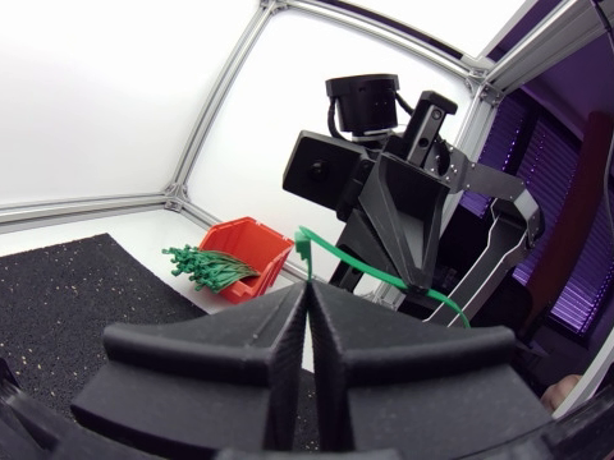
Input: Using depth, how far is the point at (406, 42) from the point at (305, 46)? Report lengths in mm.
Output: 300 millimeters
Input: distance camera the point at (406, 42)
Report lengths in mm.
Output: 656 millimeters
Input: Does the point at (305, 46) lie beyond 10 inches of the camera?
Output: Yes
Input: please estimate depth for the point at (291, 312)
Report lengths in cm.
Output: 7.1 centimeters
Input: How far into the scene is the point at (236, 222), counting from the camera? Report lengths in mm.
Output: 664 millimeters
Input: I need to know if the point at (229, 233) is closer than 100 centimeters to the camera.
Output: Yes
